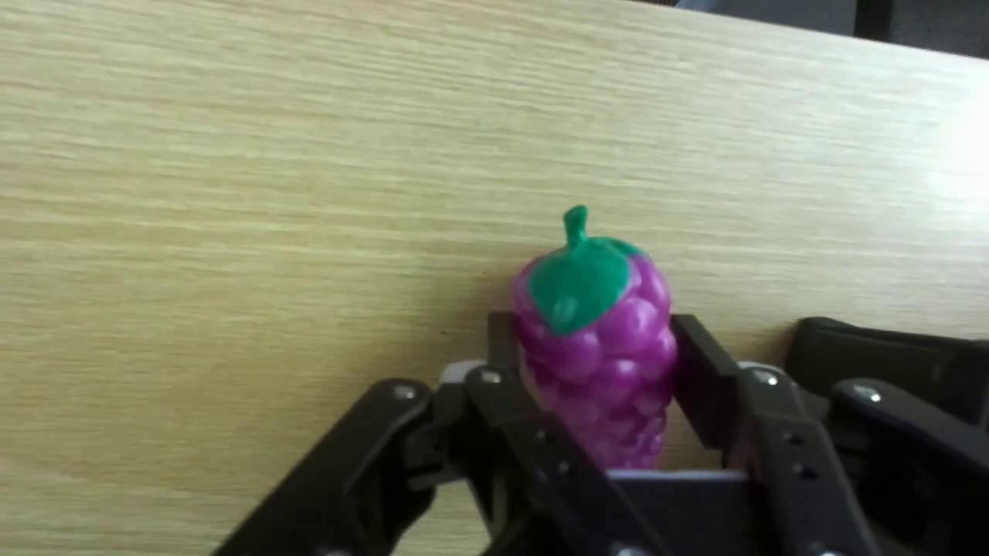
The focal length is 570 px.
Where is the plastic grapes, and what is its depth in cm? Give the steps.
Position in the image: (606, 367)
Edges: (522, 351), (671, 328)
Size in the image = √((671 - 522)² + (351 - 328)²) = 151 px
Physical size ≈ 3.8 cm
Distance = focal length · physical size / size in the image = 570 · 3.8 / 151 = 14.3 cm
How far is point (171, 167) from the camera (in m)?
0.157
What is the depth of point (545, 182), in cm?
17.6
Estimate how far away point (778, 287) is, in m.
0.194
